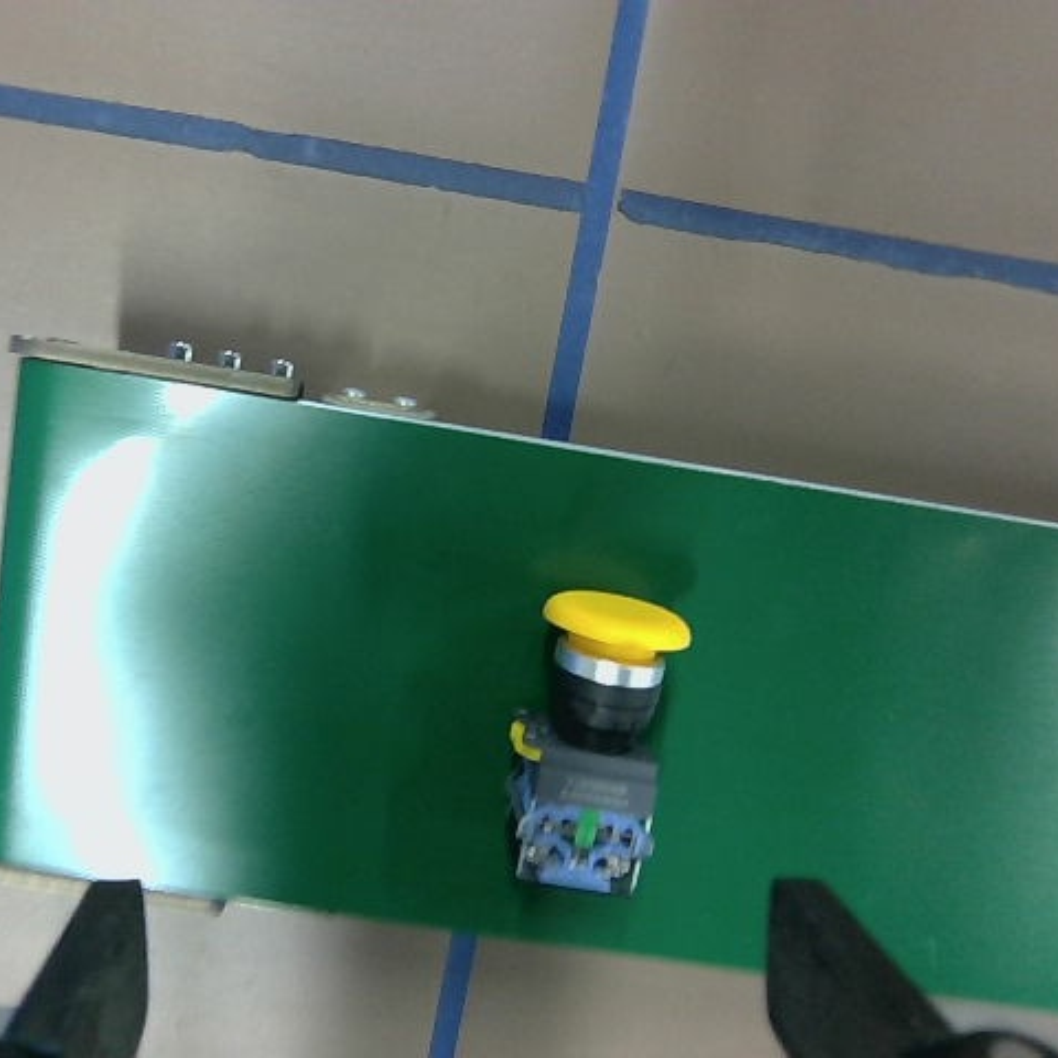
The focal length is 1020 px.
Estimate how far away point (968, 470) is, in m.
0.358
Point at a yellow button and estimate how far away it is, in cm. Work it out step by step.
Location: (609, 627)
Edges: (542, 612), (689, 643)
Size in pixels = sqrt((689 - 542)^2 + (643 - 612)^2) = 150 px
Physical size ≈ 4.2 cm
Depth = focal length * physical size / size in pixels = 1020 * 4.2 / 150 = 28.6 cm
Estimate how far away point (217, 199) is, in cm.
34.0
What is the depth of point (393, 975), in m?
0.389
